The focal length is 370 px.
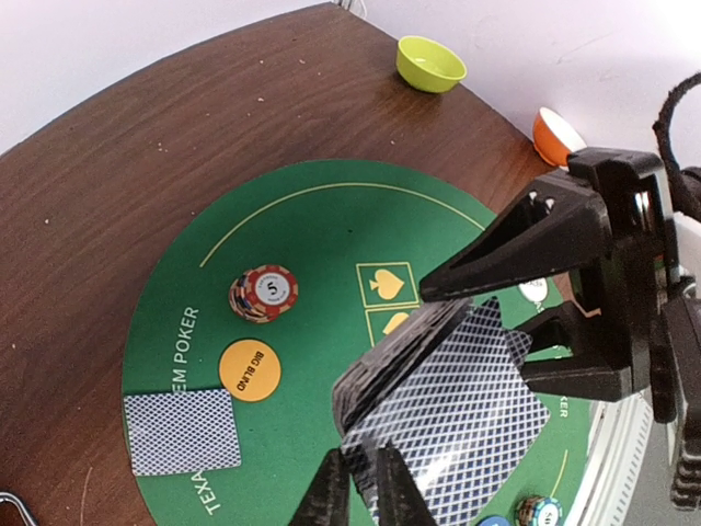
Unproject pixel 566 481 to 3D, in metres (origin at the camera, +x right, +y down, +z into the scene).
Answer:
(0.223, 0.225, 0.314)

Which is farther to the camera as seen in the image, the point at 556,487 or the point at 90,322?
the point at 556,487

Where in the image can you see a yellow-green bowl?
(429, 61)

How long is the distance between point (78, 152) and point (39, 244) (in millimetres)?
114

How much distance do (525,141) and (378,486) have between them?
613mm

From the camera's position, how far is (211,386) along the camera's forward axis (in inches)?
10.26

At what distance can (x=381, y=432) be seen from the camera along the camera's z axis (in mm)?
97

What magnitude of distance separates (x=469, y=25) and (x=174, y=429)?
0.71 m

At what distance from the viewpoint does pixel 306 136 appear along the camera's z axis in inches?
15.76

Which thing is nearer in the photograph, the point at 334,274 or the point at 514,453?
the point at 514,453

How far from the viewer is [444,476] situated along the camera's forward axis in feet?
0.34

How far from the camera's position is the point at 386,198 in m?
0.39

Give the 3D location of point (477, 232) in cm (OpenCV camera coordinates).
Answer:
(13.6, -4.8, 41.5)

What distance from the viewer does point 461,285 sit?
0.450 feet

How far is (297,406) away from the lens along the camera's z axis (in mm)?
276

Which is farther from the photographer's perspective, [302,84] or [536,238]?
[302,84]

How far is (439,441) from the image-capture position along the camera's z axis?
106mm

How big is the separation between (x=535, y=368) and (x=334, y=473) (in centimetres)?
10.5
